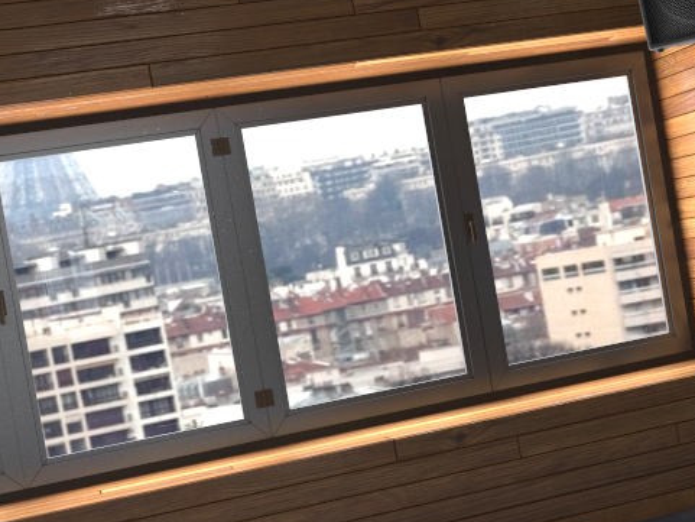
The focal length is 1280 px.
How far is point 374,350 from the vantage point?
531 centimetres

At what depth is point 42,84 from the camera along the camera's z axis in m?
4.59

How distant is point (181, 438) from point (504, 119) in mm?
1905

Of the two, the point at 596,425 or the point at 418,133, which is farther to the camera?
the point at 418,133

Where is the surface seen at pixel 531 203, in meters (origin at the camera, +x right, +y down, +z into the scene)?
(0.79, -0.25, 5.49)

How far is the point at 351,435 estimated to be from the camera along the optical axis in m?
5.10

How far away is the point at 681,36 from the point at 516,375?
1.59 metres

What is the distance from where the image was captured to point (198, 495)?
4.66 metres

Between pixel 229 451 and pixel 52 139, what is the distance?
1.40 metres

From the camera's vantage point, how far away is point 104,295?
5.07m

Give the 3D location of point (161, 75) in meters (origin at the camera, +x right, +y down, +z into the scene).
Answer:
(-0.67, -0.67, 4.68)

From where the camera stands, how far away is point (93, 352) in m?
5.05

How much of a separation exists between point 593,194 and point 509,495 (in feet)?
4.68

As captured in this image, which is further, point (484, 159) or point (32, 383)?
point (484, 159)

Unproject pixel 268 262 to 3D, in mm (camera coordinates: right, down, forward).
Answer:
(-320, 6, 5220)

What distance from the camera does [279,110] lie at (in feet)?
17.2

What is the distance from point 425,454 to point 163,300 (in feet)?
3.96

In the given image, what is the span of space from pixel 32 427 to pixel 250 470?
90 centimetres

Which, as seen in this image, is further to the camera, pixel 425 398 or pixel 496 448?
pixel 425 398

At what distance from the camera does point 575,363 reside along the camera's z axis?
18.0 feet

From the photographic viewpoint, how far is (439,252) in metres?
5.39
